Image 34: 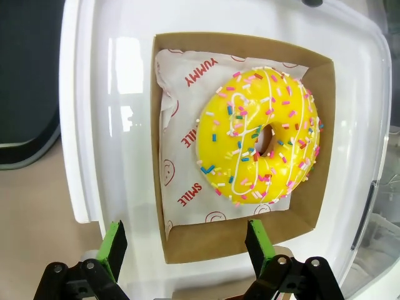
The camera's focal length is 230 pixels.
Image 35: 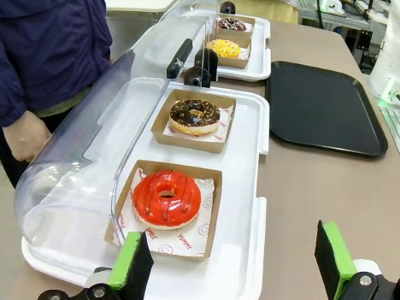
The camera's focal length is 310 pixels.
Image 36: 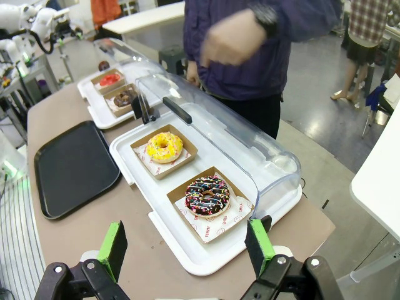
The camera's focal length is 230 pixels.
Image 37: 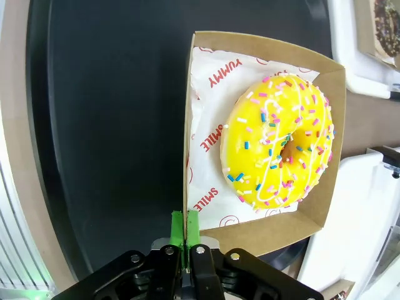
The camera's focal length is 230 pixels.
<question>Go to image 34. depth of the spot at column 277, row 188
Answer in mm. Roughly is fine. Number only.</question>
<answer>146</answer>
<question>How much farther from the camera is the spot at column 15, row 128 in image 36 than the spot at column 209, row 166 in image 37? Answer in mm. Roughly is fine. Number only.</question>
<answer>1718</answer>
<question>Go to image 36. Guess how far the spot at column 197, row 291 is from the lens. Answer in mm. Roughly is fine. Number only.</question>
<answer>364</answer>
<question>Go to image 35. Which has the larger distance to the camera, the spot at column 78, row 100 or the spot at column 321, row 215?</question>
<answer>spot at column 78, row 100</answer>
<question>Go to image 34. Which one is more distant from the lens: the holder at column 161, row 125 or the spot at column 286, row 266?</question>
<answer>holder at column 161, row 125</answer>
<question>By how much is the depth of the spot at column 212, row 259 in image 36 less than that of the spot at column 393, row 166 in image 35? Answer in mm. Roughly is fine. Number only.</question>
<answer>123</answer>
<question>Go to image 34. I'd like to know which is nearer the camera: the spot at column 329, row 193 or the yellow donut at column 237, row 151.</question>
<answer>yellow donut at column 237, row 151</answer>
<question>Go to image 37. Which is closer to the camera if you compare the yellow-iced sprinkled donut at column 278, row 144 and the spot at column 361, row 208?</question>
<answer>yellow-iced sprinkled donut at column 278, row 144</answer>
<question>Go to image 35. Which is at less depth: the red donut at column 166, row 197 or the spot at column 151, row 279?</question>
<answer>spot at column 151, row 279</answer>
